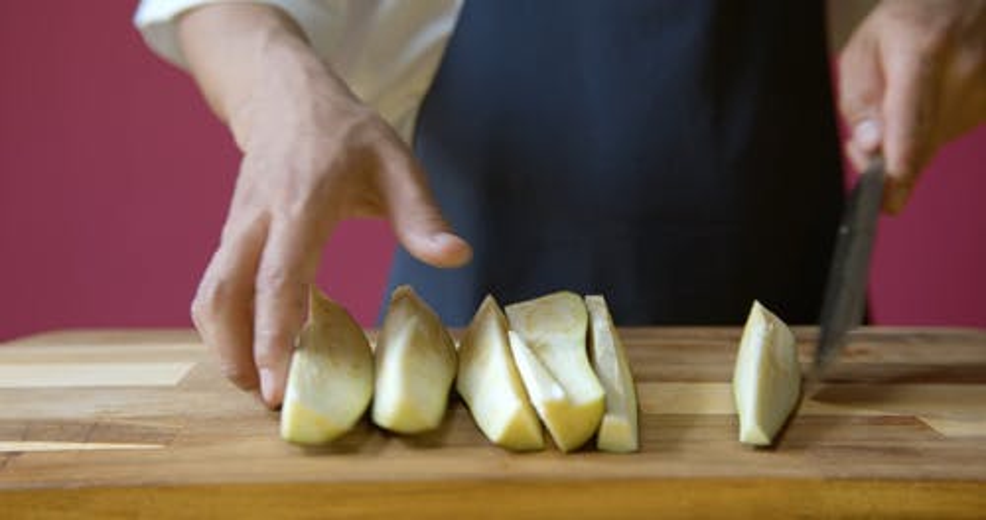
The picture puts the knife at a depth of 85.3 centimetres.
